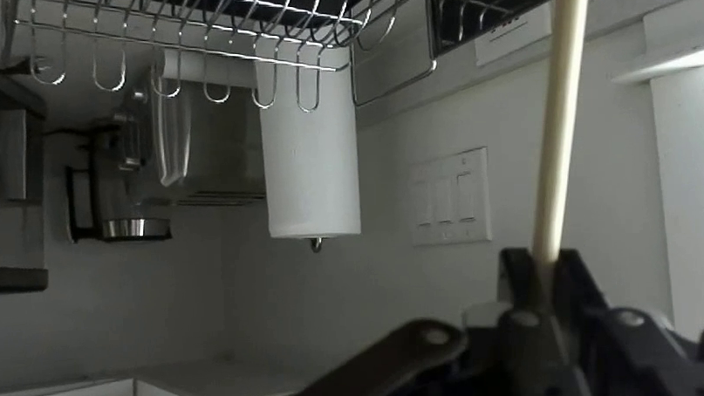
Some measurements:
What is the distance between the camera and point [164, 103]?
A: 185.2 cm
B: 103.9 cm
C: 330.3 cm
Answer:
B
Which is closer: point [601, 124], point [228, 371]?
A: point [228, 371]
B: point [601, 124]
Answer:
B
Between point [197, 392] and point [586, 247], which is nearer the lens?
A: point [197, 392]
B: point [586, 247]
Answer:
B
